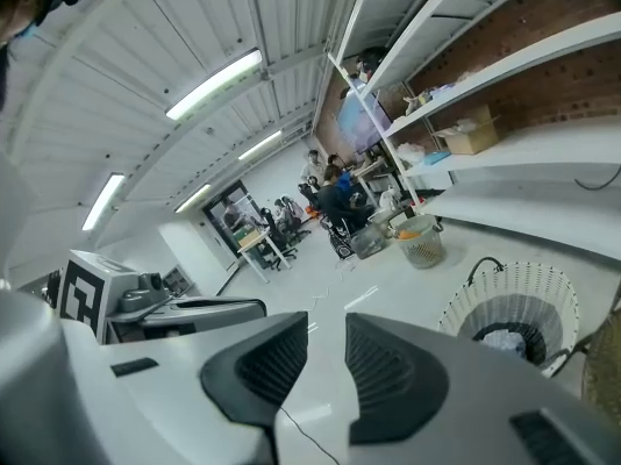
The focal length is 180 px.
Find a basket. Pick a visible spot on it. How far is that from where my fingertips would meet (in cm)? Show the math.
Where the fingertips would meet: pixel (316, 312), depth ≈ 10.7 cm
Basket: pixel (426, 251), depth ≈ 116.4 cm
Forward = object depth - fingertip depth = 116.4 - 10.7 = 105.7 cm
Right of the fingertips ≈ 71.6 cm
Down from the fingertips ≈ 10.6 cm
Total distance = √(forward² + right² + down²) = √(105.7² + 71.6² + 10.6²) = 128.1 cm
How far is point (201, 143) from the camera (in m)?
2.814
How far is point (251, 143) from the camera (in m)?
3.966
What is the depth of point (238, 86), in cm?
196.5
